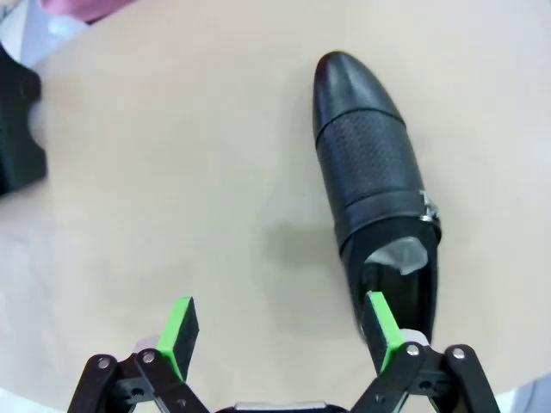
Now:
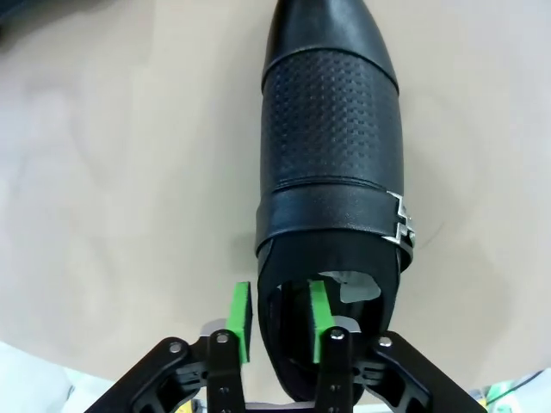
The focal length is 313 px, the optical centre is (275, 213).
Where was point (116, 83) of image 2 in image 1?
[45, 243]
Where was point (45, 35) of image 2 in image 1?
[7, 207]
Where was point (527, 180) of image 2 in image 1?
[282, 280]
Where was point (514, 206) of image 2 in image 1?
[275, 301]
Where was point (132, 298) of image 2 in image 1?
[77, 362]
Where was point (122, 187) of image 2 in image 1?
[59, 300]
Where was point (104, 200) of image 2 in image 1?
[53, 307]
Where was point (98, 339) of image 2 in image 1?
[67, 388]
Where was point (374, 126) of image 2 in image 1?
moved
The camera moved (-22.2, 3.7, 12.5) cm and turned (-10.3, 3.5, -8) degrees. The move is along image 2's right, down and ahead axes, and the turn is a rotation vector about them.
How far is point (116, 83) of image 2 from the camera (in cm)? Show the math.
Same point in image 1: (45, 243)
Lens distortion: too large to triangulate
Depth by eye: about 21.4 cm
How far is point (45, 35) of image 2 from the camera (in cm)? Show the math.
Same point in image 1: (7, 207)
Lens distortion: too large to triangulate
Depth by eye: about 20.7 cm
